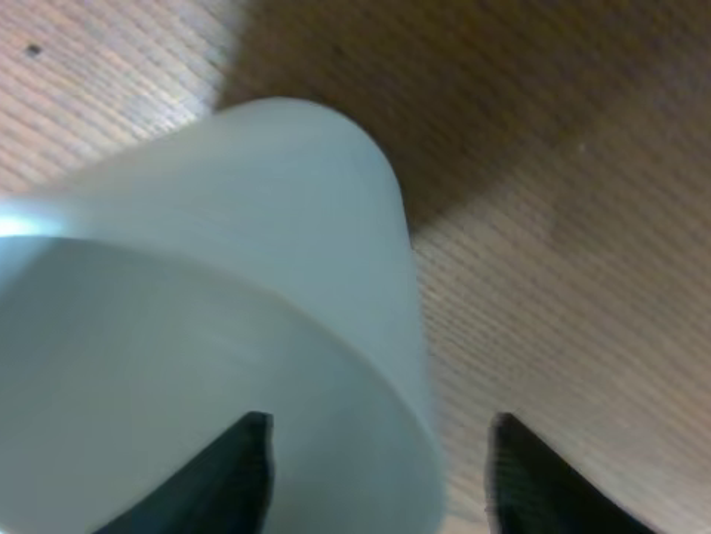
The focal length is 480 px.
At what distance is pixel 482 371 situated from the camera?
0.157 meters

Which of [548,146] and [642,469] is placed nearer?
[548,146]

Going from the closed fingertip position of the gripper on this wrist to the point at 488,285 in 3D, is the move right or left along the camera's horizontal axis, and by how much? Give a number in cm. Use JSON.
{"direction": "right", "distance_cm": 3.6}

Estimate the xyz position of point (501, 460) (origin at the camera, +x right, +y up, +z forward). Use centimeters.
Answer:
(2.5, -3.3, 8.2)

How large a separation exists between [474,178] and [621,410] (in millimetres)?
100

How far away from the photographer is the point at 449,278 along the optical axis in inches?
5.46

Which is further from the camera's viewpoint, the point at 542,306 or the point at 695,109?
the point at 542,306

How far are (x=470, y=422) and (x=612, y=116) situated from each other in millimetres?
111

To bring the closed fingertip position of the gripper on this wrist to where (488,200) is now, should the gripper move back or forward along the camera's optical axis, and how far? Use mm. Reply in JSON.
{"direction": "forward", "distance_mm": 30}

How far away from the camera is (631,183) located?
0.117m

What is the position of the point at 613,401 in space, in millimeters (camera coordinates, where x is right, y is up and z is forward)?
(87, -45, 157)

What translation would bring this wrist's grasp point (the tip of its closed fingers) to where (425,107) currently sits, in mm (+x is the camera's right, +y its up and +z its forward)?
(14, 72, 19)

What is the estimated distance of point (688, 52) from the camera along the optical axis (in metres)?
0.100

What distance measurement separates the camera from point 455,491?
0.194 meters

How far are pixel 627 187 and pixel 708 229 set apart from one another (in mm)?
26

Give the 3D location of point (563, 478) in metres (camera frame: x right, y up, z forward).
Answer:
(0.029, -0.030, 0.066)

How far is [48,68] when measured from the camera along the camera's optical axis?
121mm

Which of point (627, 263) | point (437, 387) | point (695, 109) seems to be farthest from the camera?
point (437, 387)

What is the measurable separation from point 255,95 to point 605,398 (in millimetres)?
143

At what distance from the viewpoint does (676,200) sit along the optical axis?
118 millimetres

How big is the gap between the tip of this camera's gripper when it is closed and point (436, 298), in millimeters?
58

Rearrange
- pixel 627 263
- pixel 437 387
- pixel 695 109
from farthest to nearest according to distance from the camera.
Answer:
pixel 437 387
pixel 627 263
pixel 695 109

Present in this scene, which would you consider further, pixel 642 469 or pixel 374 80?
pixel 642 469

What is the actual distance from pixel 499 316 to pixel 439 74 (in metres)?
0.073

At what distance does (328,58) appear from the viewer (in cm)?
11.1

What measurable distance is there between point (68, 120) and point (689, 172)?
0.158m

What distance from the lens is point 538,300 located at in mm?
139
